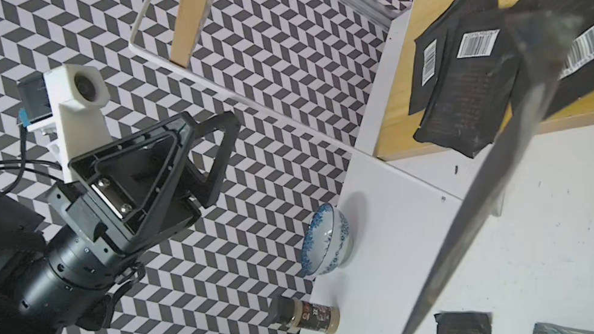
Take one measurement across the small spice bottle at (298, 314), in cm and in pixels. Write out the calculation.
True span ≈ 10.0 cm
Opposite edges: (270, 309), (338, 322)
Apparent span = sqrt((338 - 270)^2 + (322 - 309)^2) = 69 px
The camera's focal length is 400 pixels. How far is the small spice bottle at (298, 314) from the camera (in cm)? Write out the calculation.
Distance = focal length * true span / apparent span = 400 * 10.0 / 69 = 58.0 cm
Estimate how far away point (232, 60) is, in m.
0.75
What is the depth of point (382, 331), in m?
0.50
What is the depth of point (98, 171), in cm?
27.0
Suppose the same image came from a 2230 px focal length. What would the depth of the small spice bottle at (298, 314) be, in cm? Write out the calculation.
Distance = focal length * true span / apparent span = 2230 * 10.0 / 69 = 323.2 cm
